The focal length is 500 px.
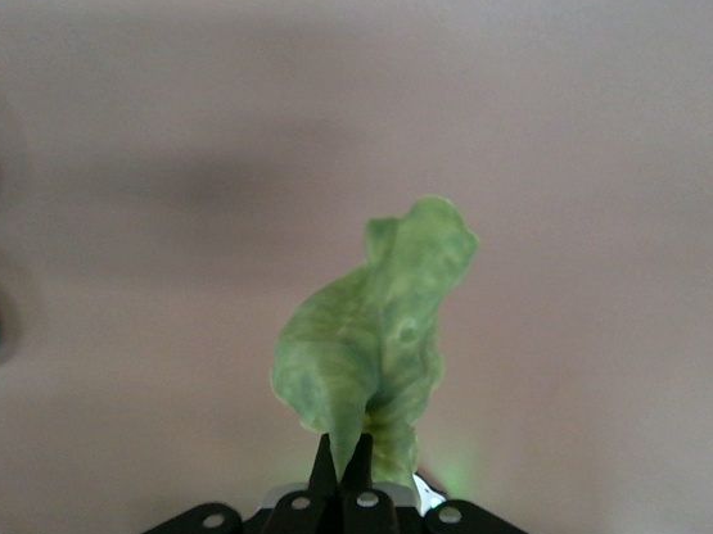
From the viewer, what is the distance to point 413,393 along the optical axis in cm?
15.6

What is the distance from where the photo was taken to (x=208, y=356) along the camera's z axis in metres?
0.607

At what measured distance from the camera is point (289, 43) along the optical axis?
427 millimetres

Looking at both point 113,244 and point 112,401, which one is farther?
point 112,401

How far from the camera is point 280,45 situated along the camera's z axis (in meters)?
0.428

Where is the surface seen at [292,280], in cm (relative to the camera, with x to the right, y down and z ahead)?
(-6.9, 1.5, 54.4)

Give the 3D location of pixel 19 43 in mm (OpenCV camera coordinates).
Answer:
(-291, -194, 445)

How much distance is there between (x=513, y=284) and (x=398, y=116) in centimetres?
21.6

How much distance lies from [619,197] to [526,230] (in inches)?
3.66

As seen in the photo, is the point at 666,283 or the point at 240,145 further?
the point at 666,283

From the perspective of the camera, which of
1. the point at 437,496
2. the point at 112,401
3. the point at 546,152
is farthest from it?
the point at 437,496

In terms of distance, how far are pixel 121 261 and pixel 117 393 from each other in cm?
20.5

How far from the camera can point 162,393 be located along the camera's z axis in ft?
2.113

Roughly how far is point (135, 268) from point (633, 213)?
0.522 m

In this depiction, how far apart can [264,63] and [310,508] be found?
40.4cm

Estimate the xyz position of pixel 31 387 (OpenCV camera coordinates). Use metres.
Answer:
(-0.421, 0.156, 0.655)

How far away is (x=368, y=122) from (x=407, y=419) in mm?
346

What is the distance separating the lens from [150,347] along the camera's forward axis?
1.990ft

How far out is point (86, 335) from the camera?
0.605 m

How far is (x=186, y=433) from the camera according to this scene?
2.227 ft

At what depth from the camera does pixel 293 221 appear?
50.8 cm

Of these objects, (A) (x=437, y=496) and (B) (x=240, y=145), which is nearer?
(B) (x=240, y=145)

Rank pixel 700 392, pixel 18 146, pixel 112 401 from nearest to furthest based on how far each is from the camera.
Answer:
pixel 18 146 → pixel 700 392 → pixel 112 401
